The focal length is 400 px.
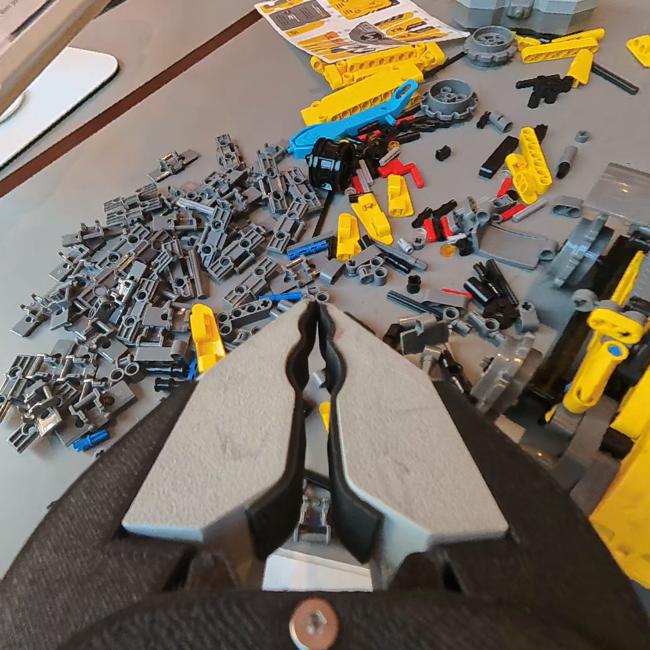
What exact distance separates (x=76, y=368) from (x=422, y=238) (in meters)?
0.206

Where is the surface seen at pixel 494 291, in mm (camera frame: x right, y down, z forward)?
(88, -16, 214)

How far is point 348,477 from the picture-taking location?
7.2cm

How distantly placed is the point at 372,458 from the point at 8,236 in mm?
317

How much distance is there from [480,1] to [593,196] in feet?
0.869

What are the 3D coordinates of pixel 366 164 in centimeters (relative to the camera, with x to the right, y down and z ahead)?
(2.7, -10.7, 27.9)

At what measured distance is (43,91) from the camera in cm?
37.1

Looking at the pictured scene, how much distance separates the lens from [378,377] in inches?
3.79

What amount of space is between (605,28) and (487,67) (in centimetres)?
10.7

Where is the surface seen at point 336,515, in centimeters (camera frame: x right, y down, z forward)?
(0.2, 3.7, 7.7)

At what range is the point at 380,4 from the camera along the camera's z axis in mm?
405

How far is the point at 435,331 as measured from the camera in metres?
0.196

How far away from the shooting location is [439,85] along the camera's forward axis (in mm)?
303

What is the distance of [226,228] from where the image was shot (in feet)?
0.811

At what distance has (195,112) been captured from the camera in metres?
0.338

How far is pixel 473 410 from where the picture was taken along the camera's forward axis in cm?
8.7
